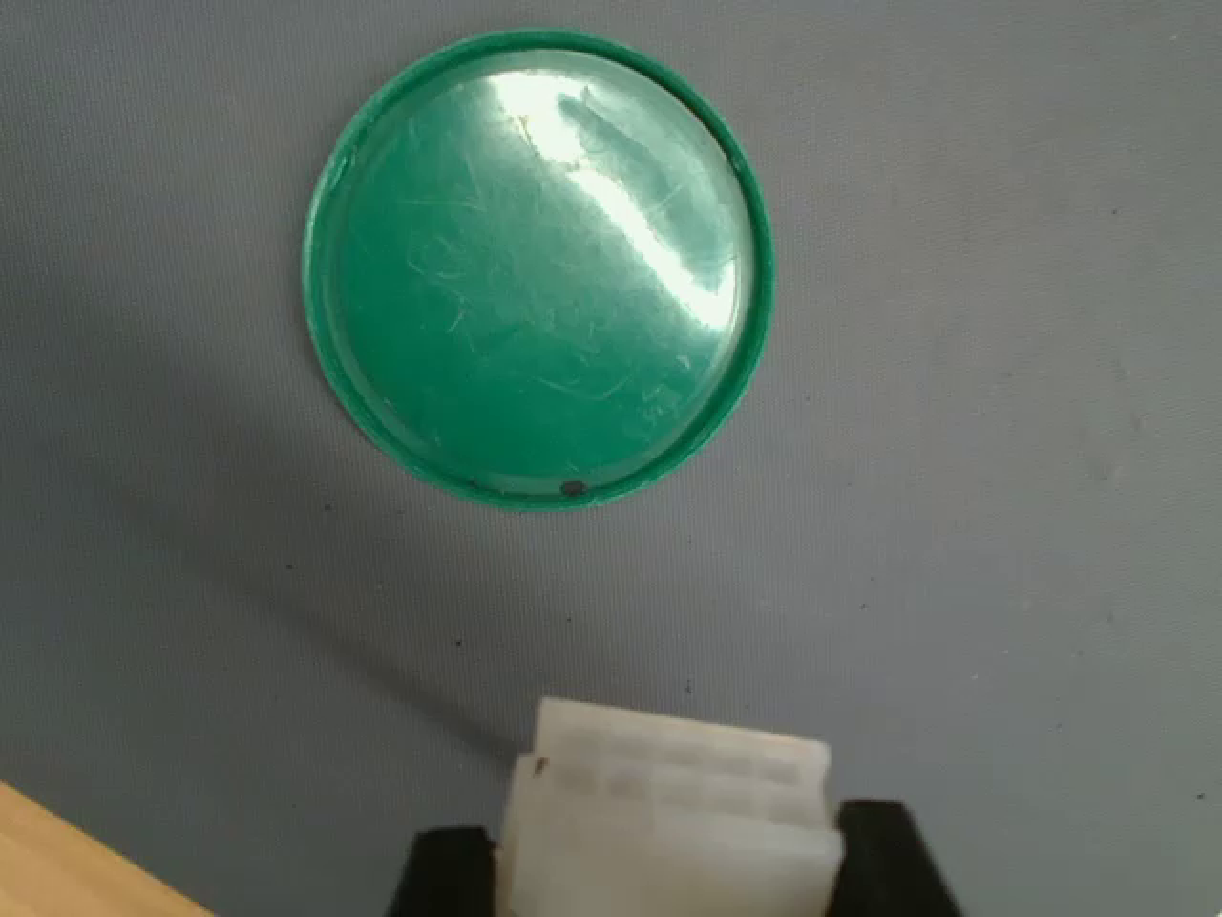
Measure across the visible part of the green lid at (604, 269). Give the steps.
Physical size ≈ 8.7 cm
Edge pixels: (304, 269), (772, 269)
Size in pixels = 772 − 304 = 468 px
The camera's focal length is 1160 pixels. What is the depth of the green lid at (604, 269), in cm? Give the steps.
Distance from the camera = focal length × physical size / size in pixels = 1160 × 8.7 / 468 = 21.6 cm
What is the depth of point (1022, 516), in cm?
23.5
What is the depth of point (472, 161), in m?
0.21
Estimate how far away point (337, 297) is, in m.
0.22
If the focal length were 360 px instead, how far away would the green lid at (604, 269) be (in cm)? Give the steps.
Distance from the camera = focal length × physical size / size in pixels = 360 × 8.7 / 468 = 6.7 cm
